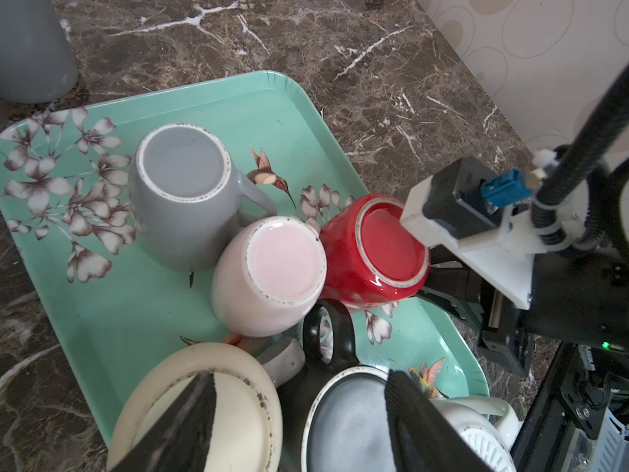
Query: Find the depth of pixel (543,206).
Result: Approximately 13.1 cm.
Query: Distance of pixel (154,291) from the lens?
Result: Its depth is about 21.4 cm.
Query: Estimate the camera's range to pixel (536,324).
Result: Depth: 17.5 cm.
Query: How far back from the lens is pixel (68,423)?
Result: Close to 17.2 cm.
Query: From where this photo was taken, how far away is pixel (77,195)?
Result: It's roughly 21.3 cm from the lens.
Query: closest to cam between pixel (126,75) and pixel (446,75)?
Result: Closer: pixel (126,75)
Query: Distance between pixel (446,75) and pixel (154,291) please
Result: I'd say 59.4 cm.
